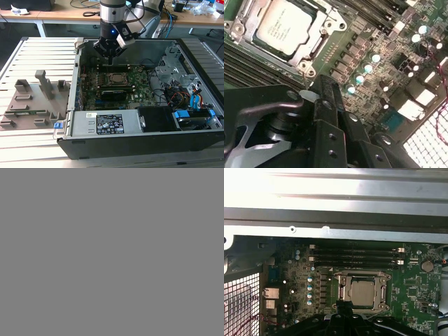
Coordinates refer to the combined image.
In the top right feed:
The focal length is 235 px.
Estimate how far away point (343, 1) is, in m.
0.215
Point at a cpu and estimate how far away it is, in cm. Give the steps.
Location: (285, 27)
Endpoints: (264, 15), (307, 38)
Size in the image = √((307 - 264)² + (38 - 15)²) = 49 px
Real size ≈ 4.5 cm
Distance = focal length · real size / size in the image = 235 · 4.5 / 49 = 21.6 cm
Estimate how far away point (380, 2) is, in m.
0.214
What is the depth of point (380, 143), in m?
0.112
